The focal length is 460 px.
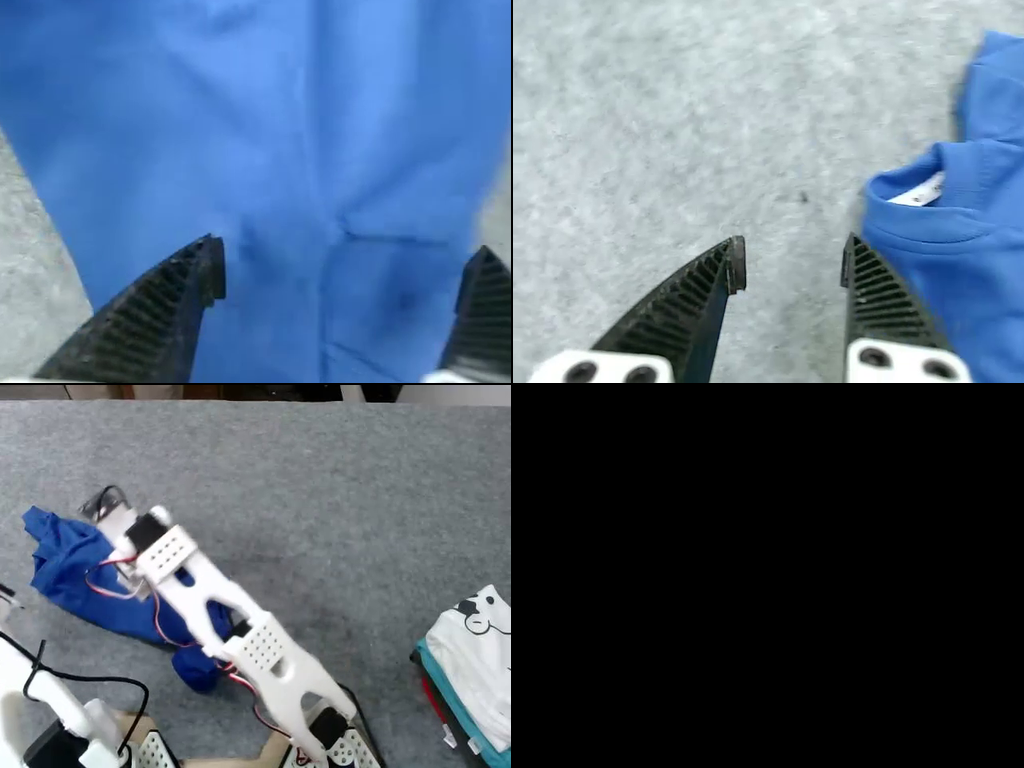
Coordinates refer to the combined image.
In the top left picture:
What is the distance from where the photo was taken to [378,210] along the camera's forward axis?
0.159m

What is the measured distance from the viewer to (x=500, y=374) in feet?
0.265

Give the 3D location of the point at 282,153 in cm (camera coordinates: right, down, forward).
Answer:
(0.9, -1.3, 15.7)

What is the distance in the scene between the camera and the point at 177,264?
115 millimetres

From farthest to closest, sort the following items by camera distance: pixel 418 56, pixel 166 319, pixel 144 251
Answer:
pixel 144 251 → pixel 418 56 → pixel 166 319

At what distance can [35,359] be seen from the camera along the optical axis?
7.45 inches

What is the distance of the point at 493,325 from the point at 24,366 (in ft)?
0.585

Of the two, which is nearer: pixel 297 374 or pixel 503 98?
pixel 503 98

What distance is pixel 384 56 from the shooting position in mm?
142

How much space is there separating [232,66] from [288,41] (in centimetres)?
2.0

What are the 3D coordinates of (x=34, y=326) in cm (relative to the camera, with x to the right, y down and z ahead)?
(-8.8, 5.4, 18.5)

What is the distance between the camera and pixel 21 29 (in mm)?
146

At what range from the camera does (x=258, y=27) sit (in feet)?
0.474

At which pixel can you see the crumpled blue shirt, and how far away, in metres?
[265, 90], 0.151 metres

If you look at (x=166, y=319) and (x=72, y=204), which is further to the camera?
(x=72, y=204)

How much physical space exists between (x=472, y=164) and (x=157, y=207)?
0.110m

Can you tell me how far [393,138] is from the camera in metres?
0.149

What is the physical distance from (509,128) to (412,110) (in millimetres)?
33
